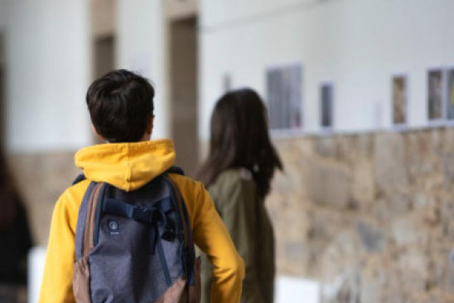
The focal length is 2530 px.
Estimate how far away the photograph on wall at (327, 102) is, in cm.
1014.6
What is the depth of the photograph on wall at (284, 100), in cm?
1093.0
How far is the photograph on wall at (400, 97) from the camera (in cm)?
897.7
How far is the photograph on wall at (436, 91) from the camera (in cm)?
850.0
